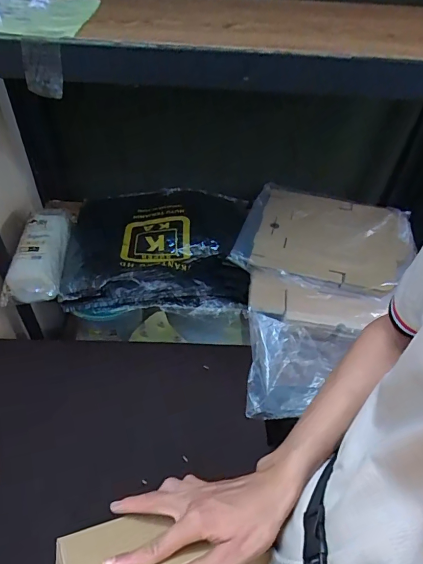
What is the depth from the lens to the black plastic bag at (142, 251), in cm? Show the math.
Edges: (60, 282), (249, 276)
Real size across the view ≈ 41.9 cm
Apparent size = √((249 − 60)² + (282 − 276)²) = 189 px
Focal length ≈ 390 px
Depth = focal length × real size / apparent size = 390 × 41.9 / 189 = 86.5 cm
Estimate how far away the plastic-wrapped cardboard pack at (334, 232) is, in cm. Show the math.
Edges: (243, 225), (413, 259)
Real size across the view ≈ 37.9 cm
Apparent size = √((413 − 243)² + (259 − 225)²) = 173 px
Depth = focal length × real size / apparent size = 390 × 37.9 / 173 = 85.4 cm
